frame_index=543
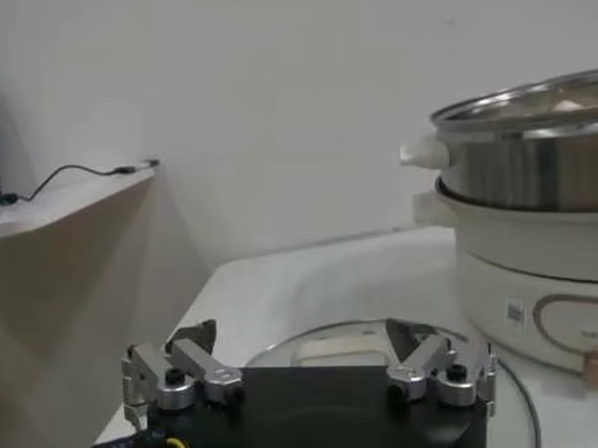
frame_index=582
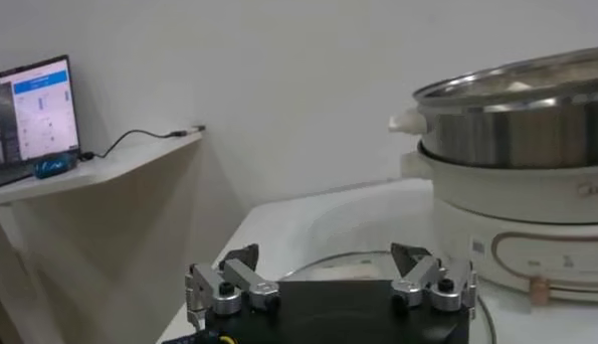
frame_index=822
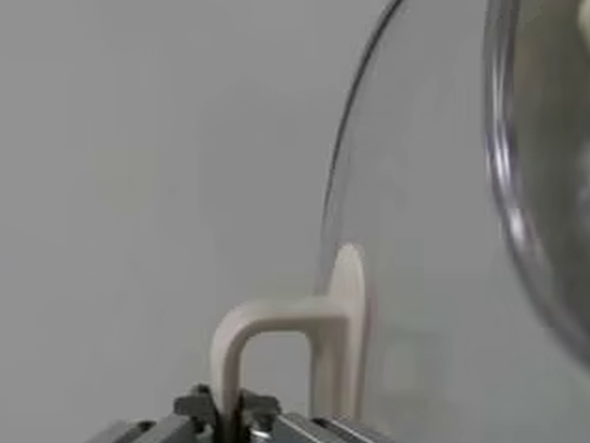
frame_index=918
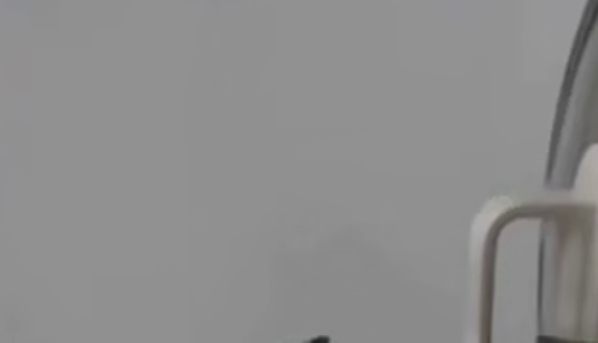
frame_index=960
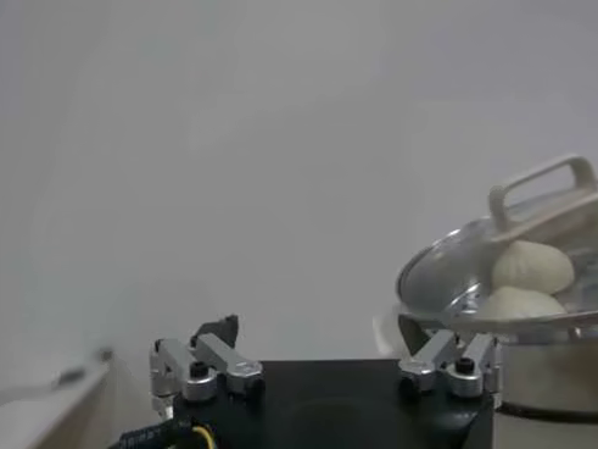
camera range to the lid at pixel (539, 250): 41.1 cm
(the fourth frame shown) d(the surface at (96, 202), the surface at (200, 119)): 11.8 cm
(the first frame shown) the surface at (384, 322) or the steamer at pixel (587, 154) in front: the steamer at pixel (587, 154)
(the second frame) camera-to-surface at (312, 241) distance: 59.2 cm
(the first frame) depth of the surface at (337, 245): 79.3 cm
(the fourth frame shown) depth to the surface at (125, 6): 55.6 cm
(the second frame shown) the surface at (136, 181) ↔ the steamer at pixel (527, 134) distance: 88.1 cm
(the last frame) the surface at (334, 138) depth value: 65.9 cm
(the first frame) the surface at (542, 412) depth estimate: 32.7 cm
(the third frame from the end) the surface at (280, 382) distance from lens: 61.4 cm
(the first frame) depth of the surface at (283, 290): 66.1 cm
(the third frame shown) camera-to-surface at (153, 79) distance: 55.5 cm
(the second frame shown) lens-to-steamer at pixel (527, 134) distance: 28.7 cm
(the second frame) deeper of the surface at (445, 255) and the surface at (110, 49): the surface at (110, 49)
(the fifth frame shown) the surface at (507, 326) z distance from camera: 25.5 cm
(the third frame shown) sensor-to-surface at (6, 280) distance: 57.3 cm
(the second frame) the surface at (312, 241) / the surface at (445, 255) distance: 23.1 cm
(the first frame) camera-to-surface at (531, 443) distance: 30.3 cm
